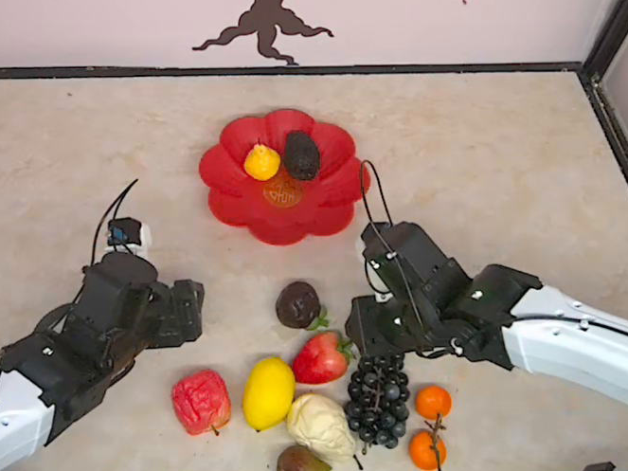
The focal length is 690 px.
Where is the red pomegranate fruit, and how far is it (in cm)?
(203, 401), 80.8 cm
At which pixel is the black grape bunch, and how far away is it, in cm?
(379, 390), 84.3 cm
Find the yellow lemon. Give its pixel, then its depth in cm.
(270, 386), 83.2 cm
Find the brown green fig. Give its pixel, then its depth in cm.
(299, 470), 77.3 cm
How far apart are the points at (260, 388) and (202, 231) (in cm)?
26.2
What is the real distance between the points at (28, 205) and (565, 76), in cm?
96.4
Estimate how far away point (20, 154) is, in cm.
113.0
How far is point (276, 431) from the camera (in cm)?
82.2
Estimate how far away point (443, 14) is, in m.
1.194
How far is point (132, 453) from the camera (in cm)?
83.1
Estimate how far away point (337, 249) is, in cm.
100.2
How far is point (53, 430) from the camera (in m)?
0.587
